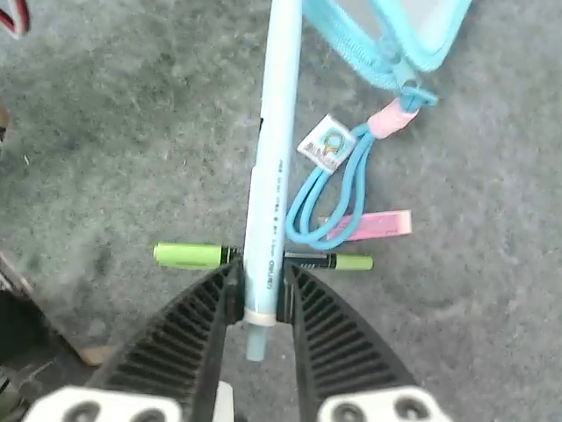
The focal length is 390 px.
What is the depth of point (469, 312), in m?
0.280
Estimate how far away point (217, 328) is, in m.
0.103
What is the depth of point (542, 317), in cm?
28.8
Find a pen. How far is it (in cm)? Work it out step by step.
Position in the image: (277, 131)
Edges: (251, 178), (287, 181)
Size in pixels = √((287 − 251)² + (181 − 178)²) = 36 px
Actual size ≈ 1.2 cm
Depth = focal length × actual size / size in pixels = 390 × 1.2 / 36 = 13.0 cm
